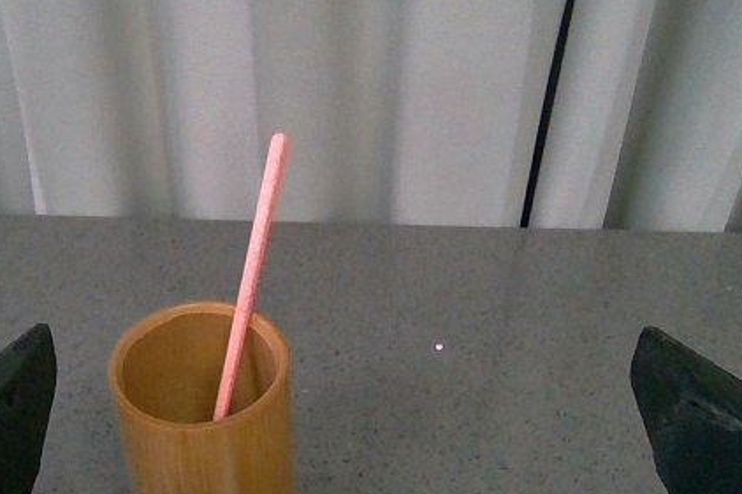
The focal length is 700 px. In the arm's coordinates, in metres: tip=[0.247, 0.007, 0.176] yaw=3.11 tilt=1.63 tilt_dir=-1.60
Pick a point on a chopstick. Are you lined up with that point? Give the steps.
Chopstick: at (252, 268)
Where the gripper would land if lowered straight down: below the picture
Offset right in the picture: about -0.022 m
Offset up in the picture: about 0.200 m
Picture right, in the arm's axes = (cos(yaw), sin(yaw)) = (cos(3.11), sin(3.11)) = (-1.000, 0.032)
Picture up, in the arm's axes = (-sin(yaw), cos(yaw)) = (-0.032, -1.000)
Move = offset right * picture right + offset up * picture up = -0.022 * (-1.000, 0.032) + 0.200 * (-0.032, -1.000) = (0.016, -0.201) m
New position = tip + move = (0.247, 0.007) + (0.016, -0.201) = (0.263, -0.194) m
Length of the move = sqrt(0.016^2 + (-0.201)^2) = 0.202 m
Lined up (within 0.02 m)? 0.202 >= 0.02, so no
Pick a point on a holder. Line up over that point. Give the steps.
Holder: at (206, 479)
Where the gripper would land if lowered straight down: below the picture
Offset right in the picture: about -0.041 m
Offset up in the picture: about 0.128 m
Picture right, in the arm's axes = (cos(yaw), sin(yaw)) = (cos(3.11), sin(3.11)) = (-1.000, 0.032)
Picture up, in the arm's axes = (-sin(yaw), cos(yaw)) = (-0.032, -1.000)
Move = offset right * picture right + offset up * picture up = -0.041 * (-1.000, 0.032) + 0.128 * (-0.032, -1.000) = (0.037, -0.129) m
New position = tip + move = (0.247, 0.007) + (0.037, -0.129) = (0.284, -0.122) m
Length of the move = sqrt(0.037^2 + (-0.129)^2) = 0.134 m
Lined up already (within 0.02 m)? 0.134 >= 0.02, so no
